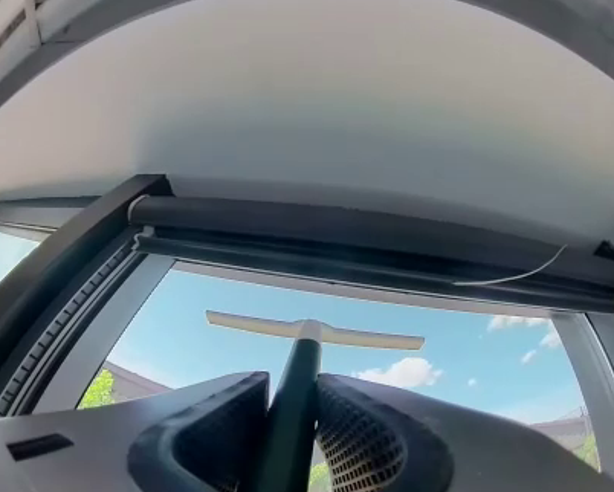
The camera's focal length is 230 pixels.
Where along the depth axis is pixel (347, 416), counting from the camera? (Unit: m) No need to be exact.
0.08
distance camera pixel (127, 408)
(Unit: m) No need to be exact.
0.05
Please tell me the depth of pixel (338, 446) as seen from the camera. (Unit: m) No need to be exact.
0.08
What distance is pixel (184, 257) from the camera at? (Unit: m) No need to be exact.
0.26
How far is pixel (433, 126) from me, looking through this camera? (Unit: m) No need to be exact.
0.27
